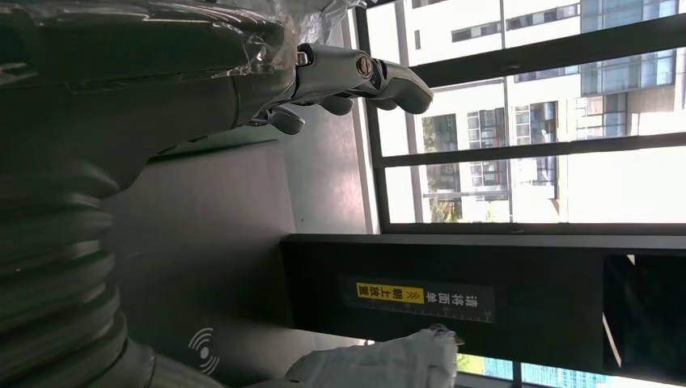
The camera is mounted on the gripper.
Seen from the camera, point (141, 187) lies at a depth of 32.4 centimetres.
Along the camera's viewing axis, point (137, 335) is 31.3 centimetres out.
The 3D distance between point (137, 335) and point (141, 187) comes to 13.6 centimetres.
